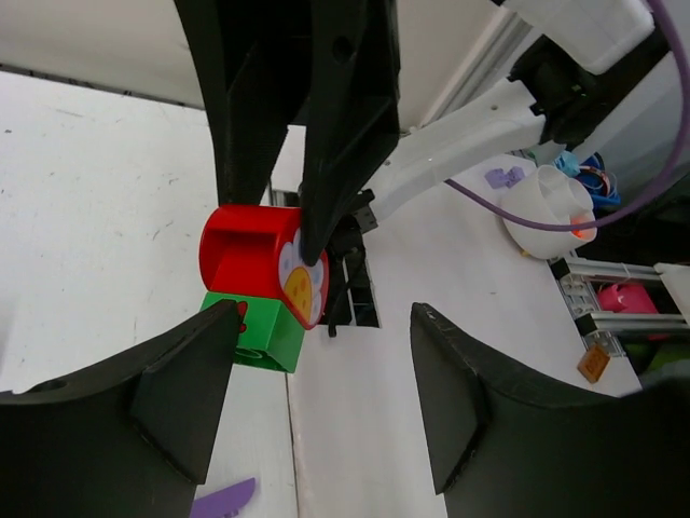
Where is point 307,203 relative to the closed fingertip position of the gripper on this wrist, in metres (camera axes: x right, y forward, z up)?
(-0.006, 0.013, 0.040)

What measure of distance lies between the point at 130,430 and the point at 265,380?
15.62 inches

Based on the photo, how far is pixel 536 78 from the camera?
0.414 m

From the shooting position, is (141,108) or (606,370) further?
(606,370)

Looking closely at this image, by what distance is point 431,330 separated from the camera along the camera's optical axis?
0.114 m

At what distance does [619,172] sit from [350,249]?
163.1 cm

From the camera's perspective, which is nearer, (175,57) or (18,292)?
(18,292)

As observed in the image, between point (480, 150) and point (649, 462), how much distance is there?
42.7 centimetres

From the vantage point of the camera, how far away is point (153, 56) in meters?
0.621

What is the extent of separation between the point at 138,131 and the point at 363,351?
419 mm

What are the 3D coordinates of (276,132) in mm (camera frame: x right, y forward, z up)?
(-29, 205, 63)

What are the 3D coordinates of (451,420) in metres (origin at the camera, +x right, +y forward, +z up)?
(0.025, 0.094, -0.035)

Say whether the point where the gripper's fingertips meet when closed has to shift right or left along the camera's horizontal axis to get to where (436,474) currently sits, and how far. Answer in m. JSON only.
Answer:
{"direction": "right", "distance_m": 0.031}

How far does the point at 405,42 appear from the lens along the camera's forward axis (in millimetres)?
676

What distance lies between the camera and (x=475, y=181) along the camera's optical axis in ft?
2.640

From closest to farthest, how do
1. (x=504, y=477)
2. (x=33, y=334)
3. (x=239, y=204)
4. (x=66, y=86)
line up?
(x=504, y=477), (x=239, y=204), (x=33, y=334), (x=66, y=86)

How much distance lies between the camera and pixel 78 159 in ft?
1.677

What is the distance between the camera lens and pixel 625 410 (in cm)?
4.1

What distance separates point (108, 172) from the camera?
0.518m

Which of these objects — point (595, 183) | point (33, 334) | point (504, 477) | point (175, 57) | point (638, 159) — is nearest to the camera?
point (504, 477)

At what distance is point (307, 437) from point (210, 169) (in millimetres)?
369

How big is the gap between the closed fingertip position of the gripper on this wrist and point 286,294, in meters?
0.014

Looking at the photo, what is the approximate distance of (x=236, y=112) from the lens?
170 millimetres

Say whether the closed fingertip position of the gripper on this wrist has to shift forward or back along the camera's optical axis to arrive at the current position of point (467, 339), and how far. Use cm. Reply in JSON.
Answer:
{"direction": "back", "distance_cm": 4.4}

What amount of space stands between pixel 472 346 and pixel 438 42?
2.327ft

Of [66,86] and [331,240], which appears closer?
[331,240]

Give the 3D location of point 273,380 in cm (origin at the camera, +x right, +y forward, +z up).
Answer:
(-6.9, 46.2, -12.8)
